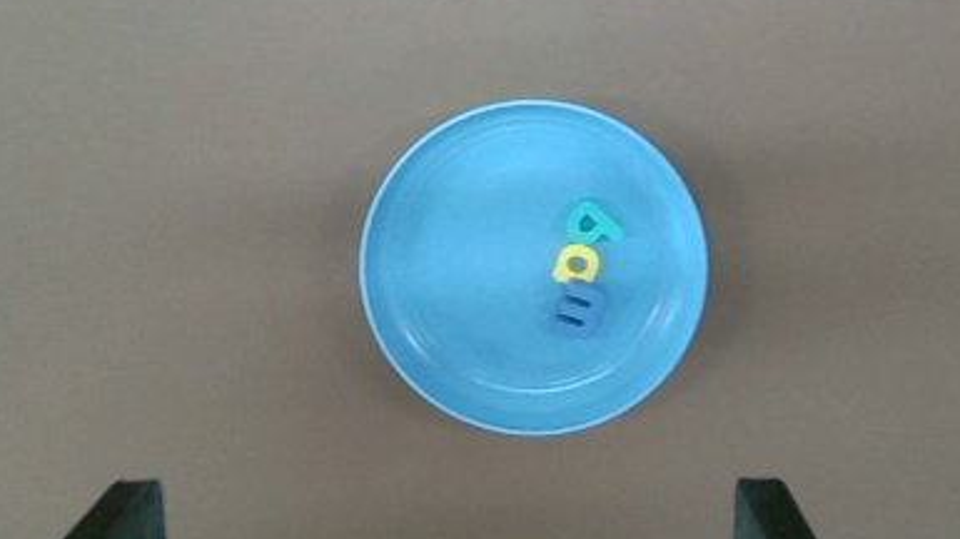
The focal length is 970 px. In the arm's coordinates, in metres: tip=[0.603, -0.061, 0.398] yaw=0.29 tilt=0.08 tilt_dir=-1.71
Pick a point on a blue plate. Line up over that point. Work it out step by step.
Blue plate: pixel (524, 198)
Spot straight below the gripper: (519, 132)
Error right in the picture ≈ 0.003 m
Error up in the picture ≈ -0.039 m
Picture right, in the arm's axes = (cos(yaw), sin(yaw)) = (cos(0.29), sin(0.29)) = (0.958, 0.286)
Picture up, in the arm's axes = (-sin(yaw), cos(yaw)) = (-0.286, 0.958)
Move = error right × picture right + error up × picture up = 0.003 × (0.958, 0.286) + (-0.039) × (-0.286, 0.958) = (0.014, -0.037) m
Goal = tip + move = (0.603, -0.061) + (0.014, -0.037) = (0.617, -0.098) m
Length of the move = √(0.014² + (-0.037)²) = 0.040 m
Lined up to begin with (within 0.02 m)? 0.040 ≥ 0.02, so no
